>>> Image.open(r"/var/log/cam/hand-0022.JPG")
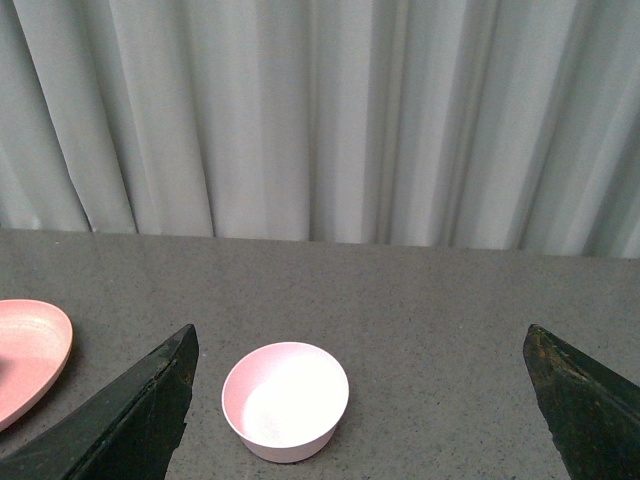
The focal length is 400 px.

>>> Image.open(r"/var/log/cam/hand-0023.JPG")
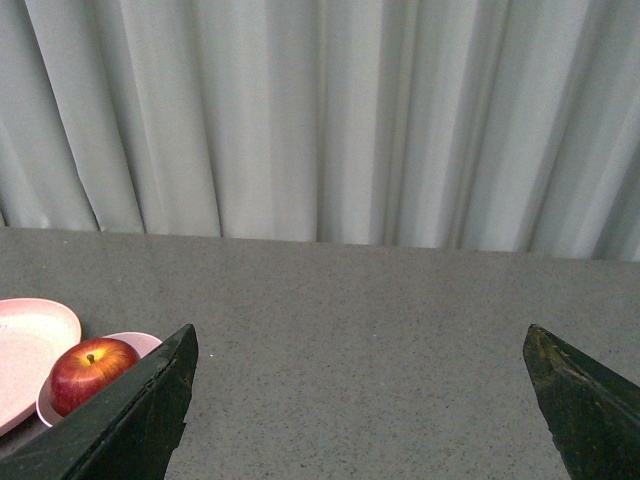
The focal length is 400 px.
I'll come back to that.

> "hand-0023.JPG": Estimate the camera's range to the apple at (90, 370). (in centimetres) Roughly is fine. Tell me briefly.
Approximately 36 cm.
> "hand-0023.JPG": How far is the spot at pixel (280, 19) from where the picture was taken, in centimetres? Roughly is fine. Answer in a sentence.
It's about 54 cm away.
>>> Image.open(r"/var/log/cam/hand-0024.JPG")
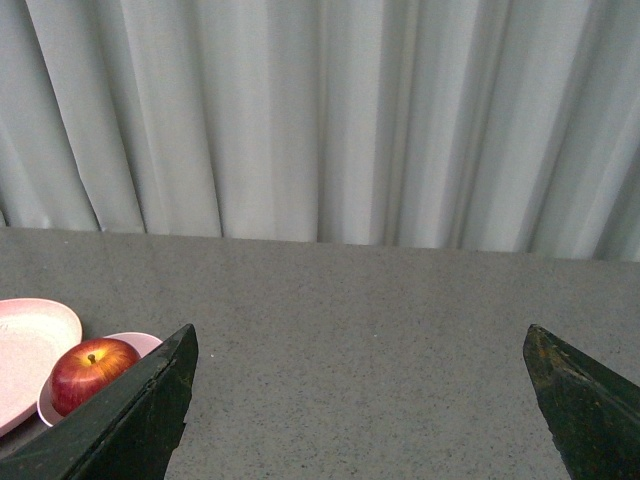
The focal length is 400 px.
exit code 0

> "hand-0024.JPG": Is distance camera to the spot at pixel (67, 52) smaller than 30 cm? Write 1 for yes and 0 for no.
0
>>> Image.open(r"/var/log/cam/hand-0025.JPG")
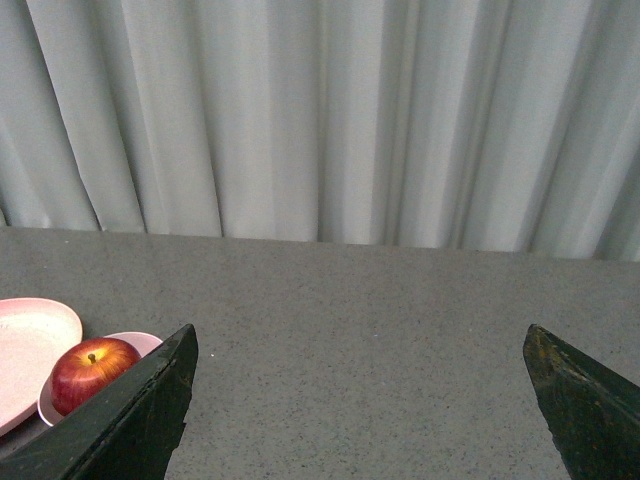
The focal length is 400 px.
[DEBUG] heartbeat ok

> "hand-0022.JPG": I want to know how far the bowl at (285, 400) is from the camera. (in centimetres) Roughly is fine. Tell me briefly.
Roughly 43 cm.
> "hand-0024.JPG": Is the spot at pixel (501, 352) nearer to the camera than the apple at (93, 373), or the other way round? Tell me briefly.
Looks like the apple at (93, 373).
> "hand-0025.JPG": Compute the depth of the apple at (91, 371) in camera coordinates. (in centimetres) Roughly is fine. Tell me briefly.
Approximately 36 cm.
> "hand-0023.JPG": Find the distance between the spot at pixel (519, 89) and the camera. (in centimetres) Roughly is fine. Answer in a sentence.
I'd say 59 cm.
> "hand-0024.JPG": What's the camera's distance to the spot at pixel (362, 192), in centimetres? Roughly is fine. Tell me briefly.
Approximately 68 cm.
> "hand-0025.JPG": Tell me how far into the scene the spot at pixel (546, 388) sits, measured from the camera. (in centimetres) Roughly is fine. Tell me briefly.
About 9 cm from the camera.
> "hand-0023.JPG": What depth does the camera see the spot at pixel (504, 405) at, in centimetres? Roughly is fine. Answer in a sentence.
The spot at pixel (504, 405) sits about 42 cm away.
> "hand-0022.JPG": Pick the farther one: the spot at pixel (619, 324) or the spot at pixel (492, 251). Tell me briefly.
Farther: the spot at pixel (492, 251)
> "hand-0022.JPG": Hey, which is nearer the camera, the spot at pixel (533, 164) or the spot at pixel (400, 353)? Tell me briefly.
The spot at pixel (400, 353), it seems.
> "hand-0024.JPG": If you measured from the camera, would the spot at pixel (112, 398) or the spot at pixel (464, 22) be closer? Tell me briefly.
Closer: the spot at pixel (112, 398)
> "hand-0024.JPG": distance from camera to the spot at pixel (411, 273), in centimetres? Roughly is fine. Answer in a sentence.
That's 64 cm.
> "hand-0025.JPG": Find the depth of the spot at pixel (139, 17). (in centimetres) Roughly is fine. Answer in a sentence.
It's 53 cm away.
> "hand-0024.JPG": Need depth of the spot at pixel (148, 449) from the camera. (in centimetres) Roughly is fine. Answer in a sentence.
I'd estimate 8 cm.
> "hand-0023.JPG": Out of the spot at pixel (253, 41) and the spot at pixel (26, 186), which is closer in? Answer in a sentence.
The spot at pixel (253, 41) is in front.
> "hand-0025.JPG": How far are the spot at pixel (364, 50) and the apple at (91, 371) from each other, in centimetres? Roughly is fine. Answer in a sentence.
I get 52 cm.
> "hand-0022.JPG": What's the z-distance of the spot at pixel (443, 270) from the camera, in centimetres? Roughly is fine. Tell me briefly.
65 cm from the camera.
